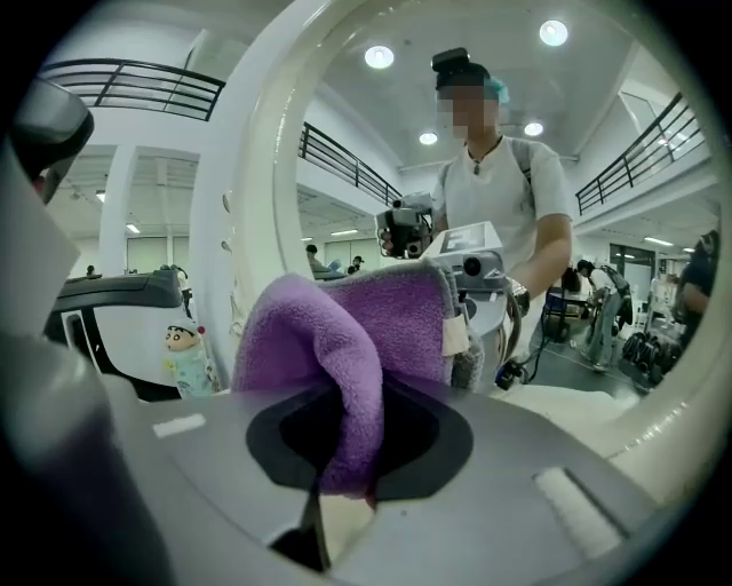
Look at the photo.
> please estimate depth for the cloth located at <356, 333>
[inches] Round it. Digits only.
3
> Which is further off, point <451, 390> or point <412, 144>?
point <412, 144>
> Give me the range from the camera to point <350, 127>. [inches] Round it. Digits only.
123
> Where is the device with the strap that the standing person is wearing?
It is on the person's head, above the forehead.
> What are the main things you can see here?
Purple cloth, gripper, people, handheld equipment, cartoon figure, railings, ceiling lights
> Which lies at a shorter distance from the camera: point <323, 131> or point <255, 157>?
point <255, 157>
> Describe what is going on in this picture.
A fisheye view shows a gripper with a purple cloth at its jaws, in front of a large pale ring-shaped frame. Through the frame, a person in a white T-shirt with a device on their head is handling some equipment. Behind them is a bright, white-walled hall with upper railings, ceiling lights and other people.
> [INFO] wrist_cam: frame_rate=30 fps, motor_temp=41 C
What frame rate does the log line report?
The log line reports a frame rate of 30 fps.
